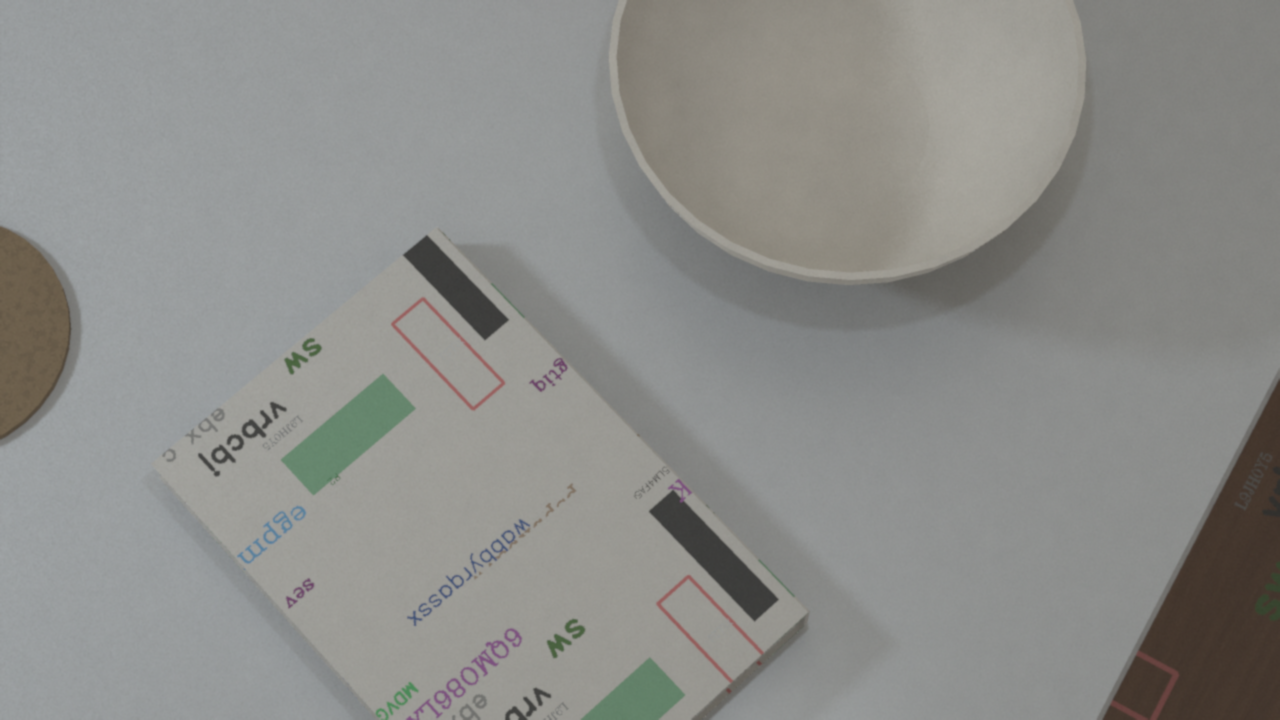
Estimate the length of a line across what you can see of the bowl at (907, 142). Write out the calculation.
True size ≈ 17.0 cm
Endpoints: (628, 142), (1071, 142)
Size in the image = 1071 − 628 = 443 px
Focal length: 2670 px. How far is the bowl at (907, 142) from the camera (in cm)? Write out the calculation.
Distance = focal length × true size / size in the image = 2670 × 17.0 / 443 = 102.5 cm
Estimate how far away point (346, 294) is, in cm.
107.6
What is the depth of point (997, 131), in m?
1.079
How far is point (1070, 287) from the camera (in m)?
1.075
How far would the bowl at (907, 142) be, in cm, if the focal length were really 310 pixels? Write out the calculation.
Distance = focal length × true size / size in the image = 310 × 17.0 / 443 = 11.9 cm
